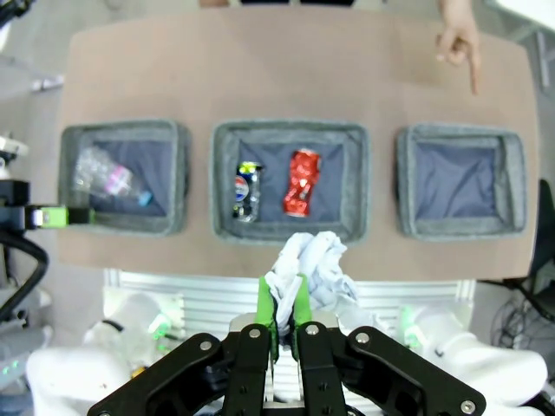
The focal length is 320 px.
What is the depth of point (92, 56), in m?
0.622
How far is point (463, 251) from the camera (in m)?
0.622
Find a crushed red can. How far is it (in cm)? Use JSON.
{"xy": [303, 168], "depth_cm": 58.1}
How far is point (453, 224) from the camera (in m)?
0.604
